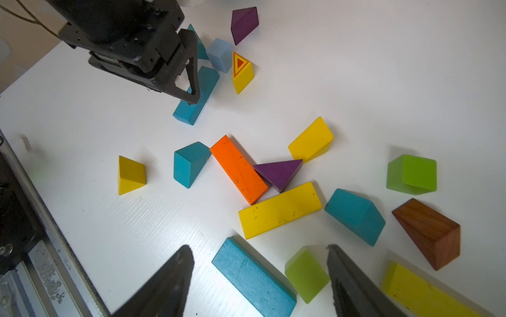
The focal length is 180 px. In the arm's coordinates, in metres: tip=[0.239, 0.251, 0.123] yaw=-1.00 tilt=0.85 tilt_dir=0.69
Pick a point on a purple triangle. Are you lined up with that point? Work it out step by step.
Purple triangle: pixel (278, 173)
Where the gripper would land if it went straight down: (270, 244)
Gap right in the picture ≈ 0.012 m
Gap up in the picture ≈ 0.069 m
Picture right, in the arm's axes = (cos(yaw), sin(yaw)) = (cos(-1.00), sin(-1.00)) = (0.540, -0.841)
Picture up, in the arm's axes = (-sin(yaw), cos(yaw)) = (0.841, 0.540)
Move = gap right * picture right + gap up * picture up = 0.012 * (0.540, -0.841) + 0.069 * (0.841, 0.540) = (0.065, 0.027) m
Goal = tip + move = (0.239, 0.251) + (0.065, 0.027) = (0.304, 0.278) m
Length of the move = sqrt(0.065^2 + 0.027^2) = 0.070 m
Lined up (within 0.02 m)? 0.070 >= 0.02, so no
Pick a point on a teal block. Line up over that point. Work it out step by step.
Teal block: pixel (350, 208)
Where the gripper would land if it went straight down: (270, 244)
Gap right in the picture ≈ 0.085 m
Gap up in the picture ≈ 0.034 m
Picture right, in the arm's axes = (cos(yaw), sin(yaw)) = (cos(-1.00), sin(-1.00)) = (0.540, -0.841)
Picture up, in the arm's axes = (-sin(yaw), cos(yaw)) = (0.841, 0.540)
Move = gap right * picture right + gap up * picture up = 0.085 * (0.540, -0.841) + 0.034 * (0.841, 0.540) = (0.074, -0.053) m
Goal = tip + move = (0.239, 0.251) + (0.074, -0.053) = (0.313, 0.198) m
Length of the move = sqrt(0.074^2 + (-0.053)^2) = 0.091 m
Already lined up (within 0.02 m)? 0.091 >= 0.02, so no
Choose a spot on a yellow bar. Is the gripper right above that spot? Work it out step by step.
Yellow bar: pixel (267, 215)
Where the gripper would land if it went straight down: (270, 244)
Gap right in the picture ≈ -0.002 m
Gap up in the picture ≈ 0.029 m
Picture right, in the arm's axes = (cos(yaw), sin(yaw)) = (cos(-1.00), sin(-1.00)) = (0.540, -0.841)
Picture up, in the arm's axes = (-sin(yaw), cos(yaw)) = (0.841, 0.540)
Move = gap right * picture right + gap up * picture up = -0.002 * (0.540, -0.841) + 0.029 * (0.841, 0.540) = (0.023, 0.017) m
Goal = tip + move = (0.239, 0.251) + (0.023, 0.017) = (0.262, 0.268) m
Length of the move = sqrt(0.023^2 + 0.017^2) = 0.029 m
Lined up (within 0.02 m)? 0.029 >= 0.02, so no
